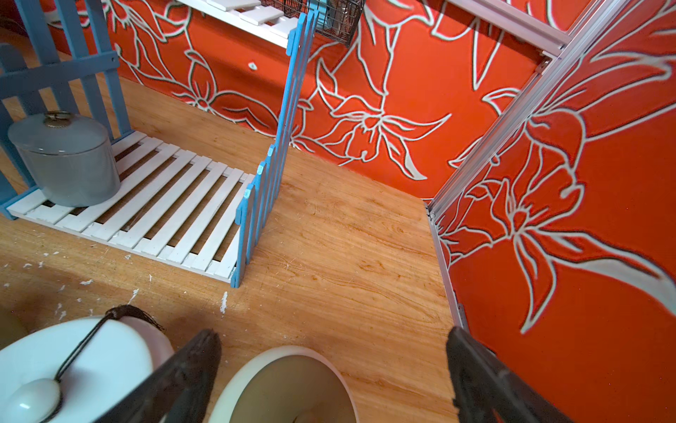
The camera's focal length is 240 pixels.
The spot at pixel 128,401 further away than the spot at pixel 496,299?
no
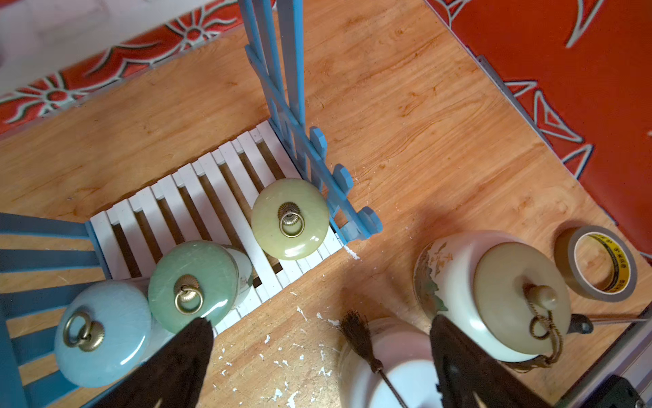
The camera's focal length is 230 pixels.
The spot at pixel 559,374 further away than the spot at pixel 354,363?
yes
